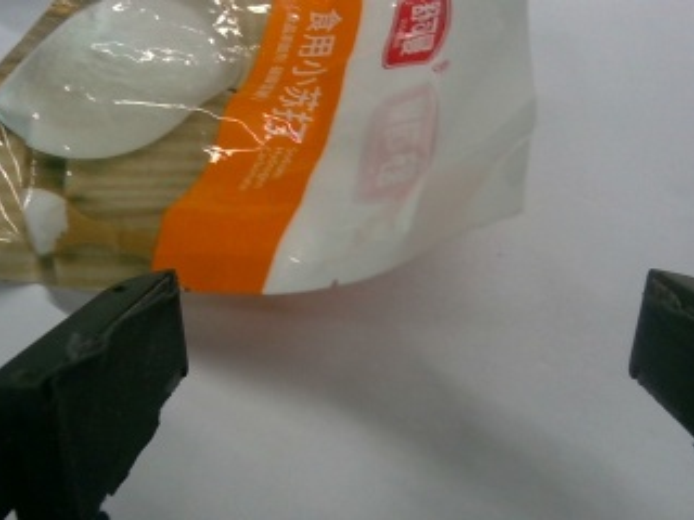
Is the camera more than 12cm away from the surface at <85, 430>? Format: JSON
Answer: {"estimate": false}
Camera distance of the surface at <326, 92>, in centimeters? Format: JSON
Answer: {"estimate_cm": 16}
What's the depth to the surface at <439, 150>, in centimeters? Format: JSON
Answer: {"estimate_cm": 12}
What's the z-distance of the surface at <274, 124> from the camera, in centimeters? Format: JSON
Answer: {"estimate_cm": 15}
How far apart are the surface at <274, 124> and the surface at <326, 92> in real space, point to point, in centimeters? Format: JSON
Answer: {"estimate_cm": 2}
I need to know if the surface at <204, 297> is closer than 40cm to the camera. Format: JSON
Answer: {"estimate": true}
